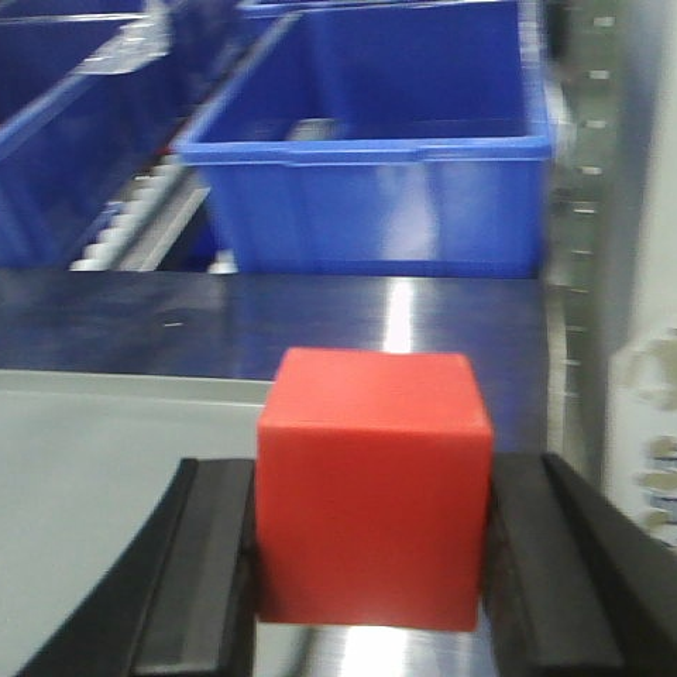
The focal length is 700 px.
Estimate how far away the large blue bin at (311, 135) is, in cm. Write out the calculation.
True size: about 33.8 cm
Edge pixels: (182, 134), (550, 139)
Apparent size = sqrt((550 - 182)^2 + (139 - 134)^2) = 368 px
Depth = focal length * true size / apparent size = 700 * 33.8 / 368 = 64.3 cm
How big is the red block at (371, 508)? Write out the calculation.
True size: about 4.3 cm
Edge pixels: (366, 623), (378, 352)
Apparent size = sqrt((378 - 366)^2 + (623 - 352)^2) = 271 px
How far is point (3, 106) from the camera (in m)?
1.133
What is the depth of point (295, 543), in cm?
10.1
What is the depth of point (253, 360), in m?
0.572
